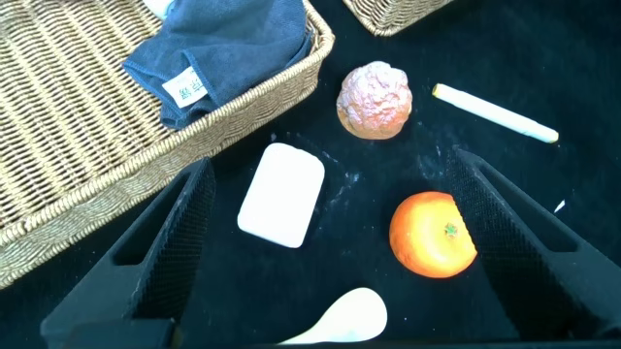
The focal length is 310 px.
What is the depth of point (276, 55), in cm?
26.6
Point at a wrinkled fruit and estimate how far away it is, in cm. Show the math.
Location: (375, 100)
Edge pixels: (374, 61), (374, 139)
Size in the image = 139 - 61 = 78 px
True size ≈ 7.4 cm
Distance from the camera = focal length × true size / size in the image = 310 × 7.4 / 78 = 29.4 cm
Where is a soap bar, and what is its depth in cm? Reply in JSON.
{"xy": [281, 194], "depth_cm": 27.3}
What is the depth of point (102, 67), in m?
0.295
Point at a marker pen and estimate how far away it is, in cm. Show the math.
Location: (495, 112)
Edge pixels: (433, 88), (557, 139)
Size in the image = √((557 - 433)² + (139 - 88)²) = 134 px
True size ≈ 15.5 cm
Distance from the camera = focal length × true size / size in the image = 310 × 15.5 / 134 = 35.9 cm
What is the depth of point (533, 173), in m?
0.350
